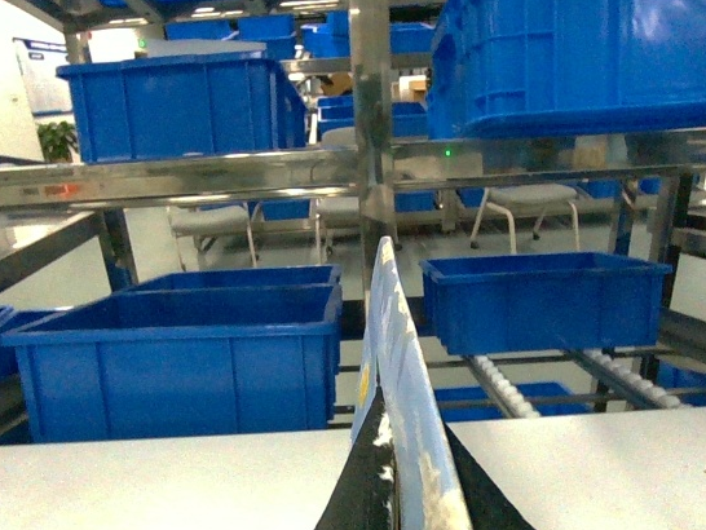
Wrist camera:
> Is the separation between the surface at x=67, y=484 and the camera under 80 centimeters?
yes
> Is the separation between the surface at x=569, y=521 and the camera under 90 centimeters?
yes
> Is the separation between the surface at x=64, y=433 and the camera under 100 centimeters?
yes
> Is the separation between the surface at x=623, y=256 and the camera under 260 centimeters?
yes
